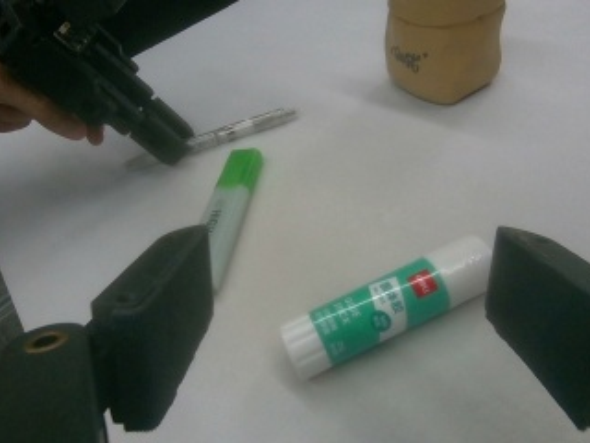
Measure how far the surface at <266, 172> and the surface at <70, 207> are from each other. approximately 15.4 centimetres
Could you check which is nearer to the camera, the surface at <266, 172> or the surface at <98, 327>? the surface at <98, 327>
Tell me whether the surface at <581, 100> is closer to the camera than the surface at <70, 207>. yes
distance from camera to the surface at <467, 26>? approximately 24.6 centimetres
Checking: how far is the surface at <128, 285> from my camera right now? approximately 7.2 centimetres
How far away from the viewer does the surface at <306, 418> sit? approximately 16.6 centimetres
